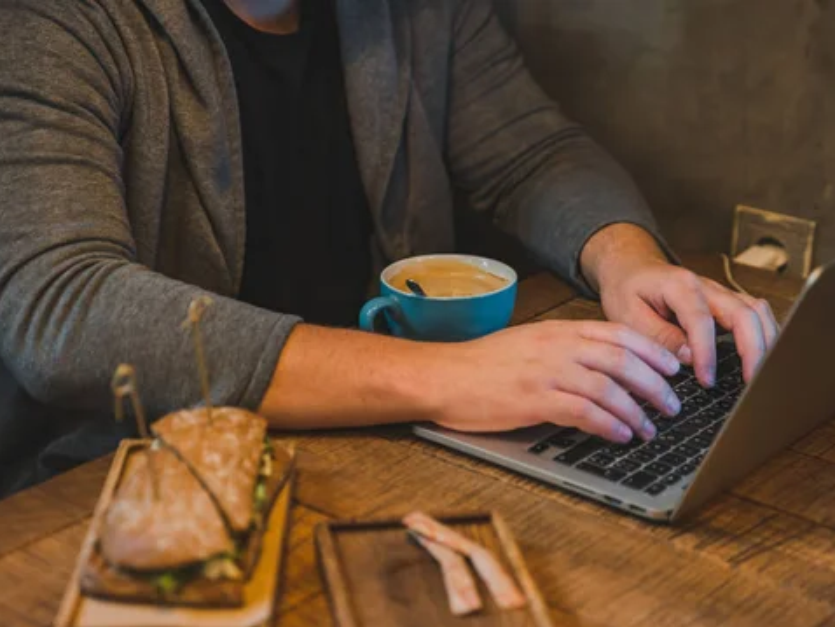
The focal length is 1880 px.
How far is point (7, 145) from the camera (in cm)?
154.1
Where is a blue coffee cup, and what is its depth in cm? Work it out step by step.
Location: (442, 308)
Edge pixels: (360, 313), (516, 299)
Apparent size = √((516 − 360)² + (313 − 299)²) = 157 px
Physical size ≈ 13.3 cm
Distance = focal length × physical size ÷ apparent size = 1880 × 13.3 ÷ 157 = 159.3 cm
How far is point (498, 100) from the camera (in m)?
2.04
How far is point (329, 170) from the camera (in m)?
1.94
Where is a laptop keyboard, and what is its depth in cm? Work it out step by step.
Location: (668, 440)
Edge pixels: (565, 465), (743, 388)
Apparent size = √((743 − 565)² + (465 − 388)²) = 194 px
Physical size ≈ 14.9 cm
Distance = focal length × physical size ÷ apparent size = 1880 × 14.9 ÷ 194 = 144.4 cm
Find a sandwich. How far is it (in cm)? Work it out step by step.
Location: (189, 512)
Edge pixels: (124, 599), (259, 416)
Apparent size = √((259 − 124)² + (599 − 416)²) = 227 px
Physical size ≈ 14.9 cm
Distance = focal length × physical size ÷ apparent size = 1880 × 14.9 ÷ 227 = 123.4 cm
